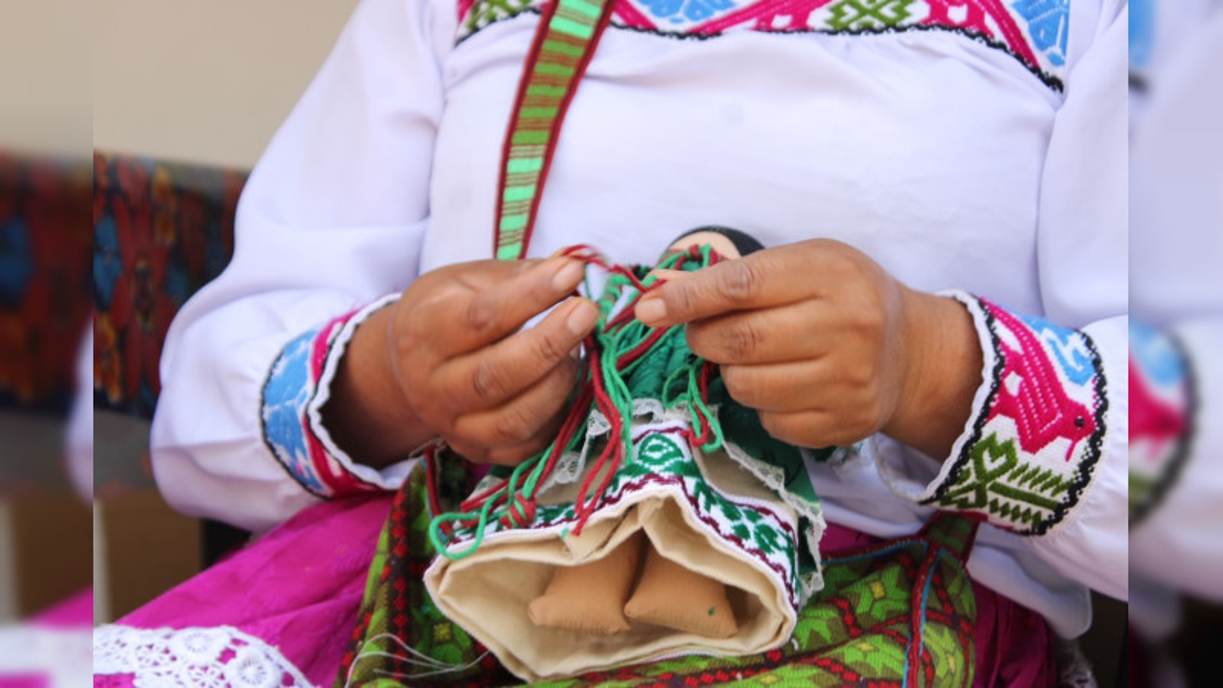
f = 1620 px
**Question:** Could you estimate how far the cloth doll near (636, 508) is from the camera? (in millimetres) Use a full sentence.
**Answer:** The cloth doll near (636, 508) has a depth from the camera of 623 millimetres.

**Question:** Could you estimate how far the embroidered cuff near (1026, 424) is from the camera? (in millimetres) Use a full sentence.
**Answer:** The embroidered cuff near (1026, 424) has a depth from the camera of 664 millimetres.

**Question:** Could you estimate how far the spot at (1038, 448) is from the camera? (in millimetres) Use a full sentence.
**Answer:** The spot at (1038, 448) has a depth from the camera of 667 millimetres.

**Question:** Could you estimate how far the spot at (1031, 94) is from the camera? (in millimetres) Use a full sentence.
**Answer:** The spot at (1031, 94) has a depth from the camera of 780 millimetres.

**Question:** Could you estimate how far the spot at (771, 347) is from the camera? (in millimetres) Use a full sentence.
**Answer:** The spot at (771, 347) has a depth from the camera of 626 millimetres.

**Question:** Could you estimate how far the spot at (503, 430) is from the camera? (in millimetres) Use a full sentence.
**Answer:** The spot at (503, 430) has a depth from the camera of 676 millimetres.

